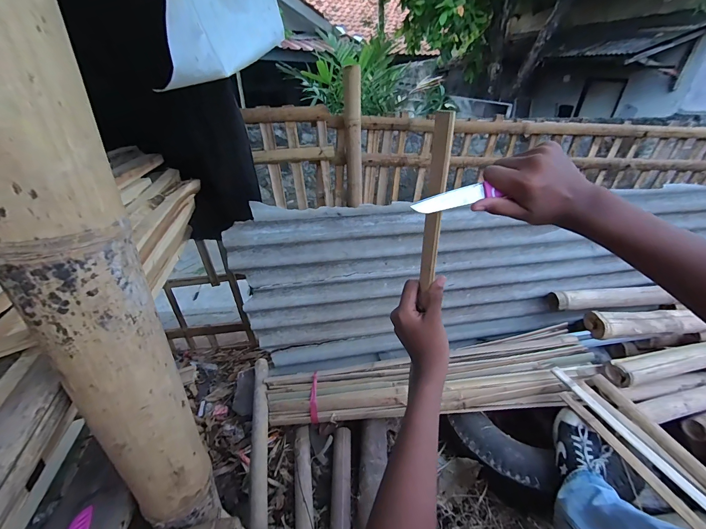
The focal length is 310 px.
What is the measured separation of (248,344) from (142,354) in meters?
1.155

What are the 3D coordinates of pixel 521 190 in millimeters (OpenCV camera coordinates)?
(174, -76, 325)

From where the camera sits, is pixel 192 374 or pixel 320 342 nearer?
pixel 192 374

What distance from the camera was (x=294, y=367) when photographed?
1083mm

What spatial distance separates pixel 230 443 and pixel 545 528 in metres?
0.900

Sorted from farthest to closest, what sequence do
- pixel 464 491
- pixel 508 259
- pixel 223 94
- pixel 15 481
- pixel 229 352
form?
pixel 229 352, pixel 508 259, pixel 464 491, pixel 223 94, pixel 15 481

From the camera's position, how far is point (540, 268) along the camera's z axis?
44.76 inches

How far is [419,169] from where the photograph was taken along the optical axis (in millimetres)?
1138

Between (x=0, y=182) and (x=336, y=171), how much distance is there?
98.6 centimetres

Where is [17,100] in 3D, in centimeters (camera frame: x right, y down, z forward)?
(-18.6, -9.1, 17.4)

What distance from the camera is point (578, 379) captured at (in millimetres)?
860

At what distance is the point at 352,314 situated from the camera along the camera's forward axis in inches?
43.05

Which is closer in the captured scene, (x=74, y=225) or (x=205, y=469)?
(x=74, y=225)

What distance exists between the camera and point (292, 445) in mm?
950

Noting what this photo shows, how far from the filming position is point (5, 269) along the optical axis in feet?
0.677

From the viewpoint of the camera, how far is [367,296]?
1.080 meters

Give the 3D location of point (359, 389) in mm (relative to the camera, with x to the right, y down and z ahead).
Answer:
(21, 384, 964)

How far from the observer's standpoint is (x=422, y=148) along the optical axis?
3.618 ft

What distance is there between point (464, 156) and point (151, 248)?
101.3 centimetres

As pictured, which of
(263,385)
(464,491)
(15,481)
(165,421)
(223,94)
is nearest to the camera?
(15,481)

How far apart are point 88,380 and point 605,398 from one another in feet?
3.415

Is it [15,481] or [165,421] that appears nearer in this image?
[15,481]

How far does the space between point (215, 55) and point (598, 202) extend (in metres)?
0.546
